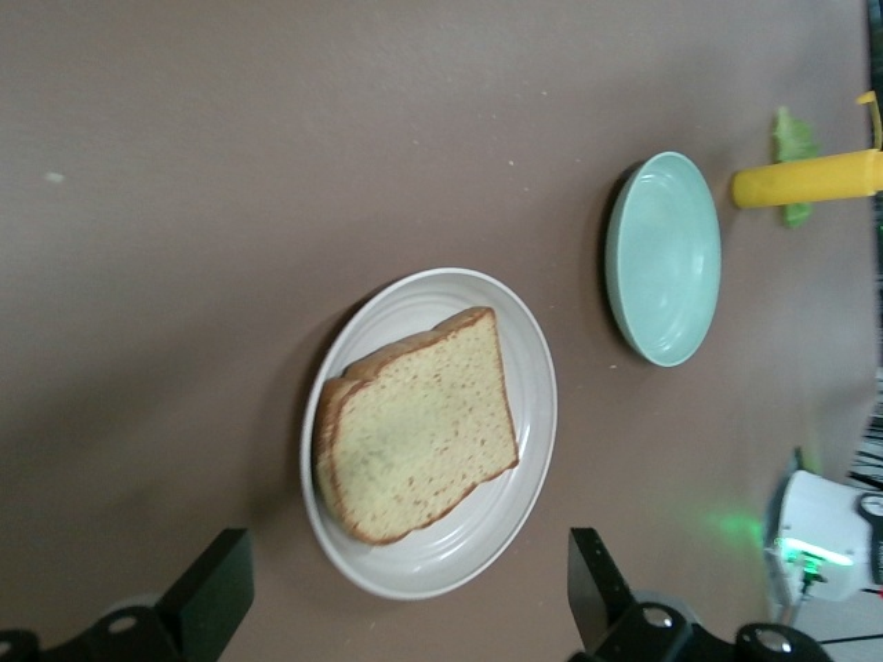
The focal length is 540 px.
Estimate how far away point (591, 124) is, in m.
0.45
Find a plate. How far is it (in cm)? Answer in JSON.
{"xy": [443, 555], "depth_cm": 34.1}
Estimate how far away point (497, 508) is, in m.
0.37
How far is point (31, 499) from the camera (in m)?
0.21
